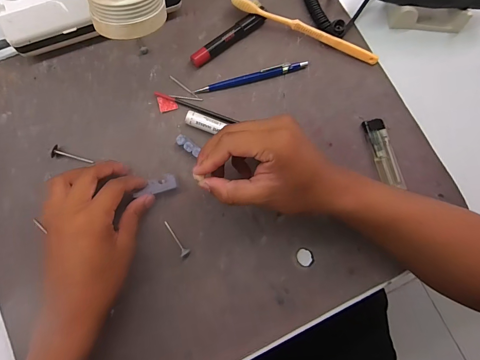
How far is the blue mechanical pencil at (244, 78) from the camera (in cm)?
35.8
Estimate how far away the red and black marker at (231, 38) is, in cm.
36.5
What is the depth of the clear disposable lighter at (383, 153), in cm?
33.9
